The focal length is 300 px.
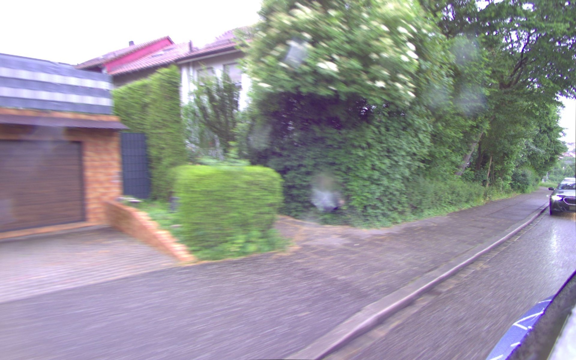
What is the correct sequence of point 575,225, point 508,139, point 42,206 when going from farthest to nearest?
point 508,139 > point 575,225 > point 42,206

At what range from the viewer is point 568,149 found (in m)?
36.4

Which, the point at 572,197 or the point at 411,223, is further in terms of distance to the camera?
the point at 572,197

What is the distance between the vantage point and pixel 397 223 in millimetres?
7769

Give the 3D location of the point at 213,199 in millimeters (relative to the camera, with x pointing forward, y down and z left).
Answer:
(4479, 331, 1057)

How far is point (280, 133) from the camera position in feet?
25.7

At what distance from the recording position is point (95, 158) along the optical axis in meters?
7.51

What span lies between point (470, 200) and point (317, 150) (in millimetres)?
9601

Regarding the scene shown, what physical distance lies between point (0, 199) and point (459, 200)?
13953 mm

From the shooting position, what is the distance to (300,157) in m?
7.85

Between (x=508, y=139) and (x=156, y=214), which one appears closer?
(x=156, y=214)

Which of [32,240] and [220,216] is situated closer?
[220,216]

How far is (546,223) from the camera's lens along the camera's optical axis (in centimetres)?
981

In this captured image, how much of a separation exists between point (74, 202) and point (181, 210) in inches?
186

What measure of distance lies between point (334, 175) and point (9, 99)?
734 cm

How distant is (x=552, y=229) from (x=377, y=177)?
6.10 m

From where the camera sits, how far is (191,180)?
4295 mm

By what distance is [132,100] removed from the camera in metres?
8.66

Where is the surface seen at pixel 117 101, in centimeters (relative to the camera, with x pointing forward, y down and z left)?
(930, -226, 520)

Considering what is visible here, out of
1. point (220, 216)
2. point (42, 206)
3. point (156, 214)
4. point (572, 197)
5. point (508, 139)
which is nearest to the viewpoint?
point (220, 216)

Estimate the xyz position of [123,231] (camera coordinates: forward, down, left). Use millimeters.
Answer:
(6577, 1167, 3547)

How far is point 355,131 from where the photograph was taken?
257 inches

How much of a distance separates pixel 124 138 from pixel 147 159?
32.4 inches
